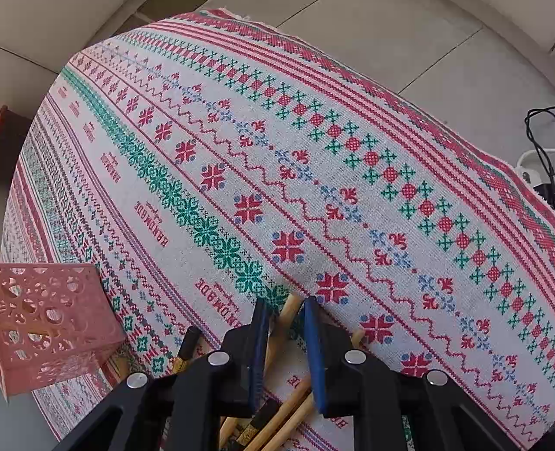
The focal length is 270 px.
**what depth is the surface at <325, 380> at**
69 mm

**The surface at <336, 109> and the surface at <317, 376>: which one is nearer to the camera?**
The surface at <317, 376>

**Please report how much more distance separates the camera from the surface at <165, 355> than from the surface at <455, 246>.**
46 mm

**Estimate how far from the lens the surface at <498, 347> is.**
84 mm

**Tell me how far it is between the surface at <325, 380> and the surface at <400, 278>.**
59 mm

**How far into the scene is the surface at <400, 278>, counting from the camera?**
106 mm

